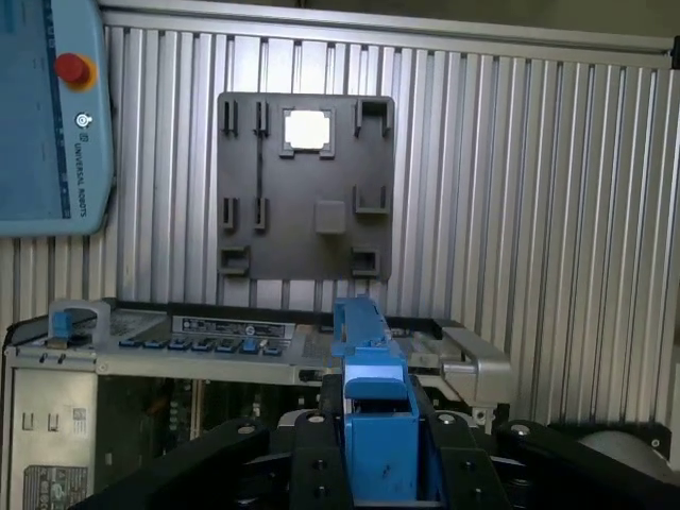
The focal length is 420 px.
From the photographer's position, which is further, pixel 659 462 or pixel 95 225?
pixel 659 462

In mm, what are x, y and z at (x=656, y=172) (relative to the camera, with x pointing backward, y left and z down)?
(-519, -398, -110)

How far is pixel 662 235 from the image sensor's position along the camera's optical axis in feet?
1.711

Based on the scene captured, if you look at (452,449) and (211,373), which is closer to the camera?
(452,449)

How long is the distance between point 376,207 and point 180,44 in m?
0.298

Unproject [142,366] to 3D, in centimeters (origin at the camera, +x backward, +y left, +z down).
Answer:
(-33.3, 15.8, 8.5)

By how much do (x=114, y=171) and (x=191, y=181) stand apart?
0.091 meters

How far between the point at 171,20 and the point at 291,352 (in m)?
0.401

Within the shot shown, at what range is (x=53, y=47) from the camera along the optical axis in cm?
43.7

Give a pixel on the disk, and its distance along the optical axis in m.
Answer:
(378, 429), 0.111 m

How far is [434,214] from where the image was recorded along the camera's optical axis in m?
0.505

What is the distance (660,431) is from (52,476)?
0.677 m

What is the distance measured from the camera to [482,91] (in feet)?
1.646

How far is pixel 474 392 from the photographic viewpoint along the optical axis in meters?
0.349

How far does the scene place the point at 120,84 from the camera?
18.85 inches

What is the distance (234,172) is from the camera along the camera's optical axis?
1.589 feet

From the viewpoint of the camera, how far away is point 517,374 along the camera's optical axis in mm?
521

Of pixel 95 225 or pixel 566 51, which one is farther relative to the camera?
pixel 566 51
